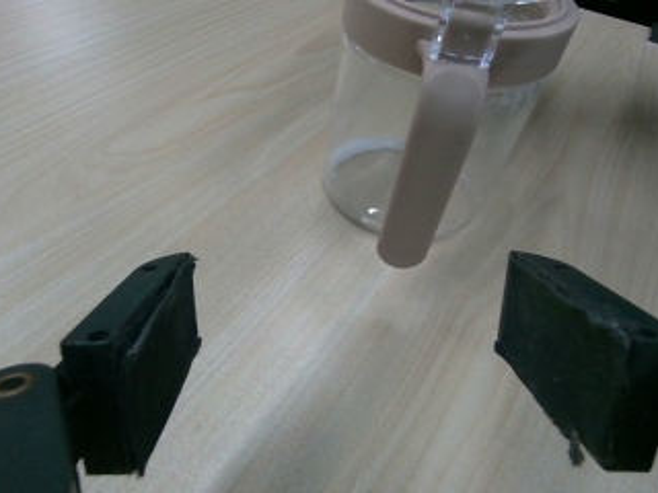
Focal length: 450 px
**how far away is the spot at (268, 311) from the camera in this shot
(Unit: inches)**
Estimated at 6.7 inches.

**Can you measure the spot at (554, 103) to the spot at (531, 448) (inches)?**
I'd say 9.5 inches.

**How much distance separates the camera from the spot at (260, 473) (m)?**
I'd say 0.131 metres.

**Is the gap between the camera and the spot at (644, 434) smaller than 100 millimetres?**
Yes.

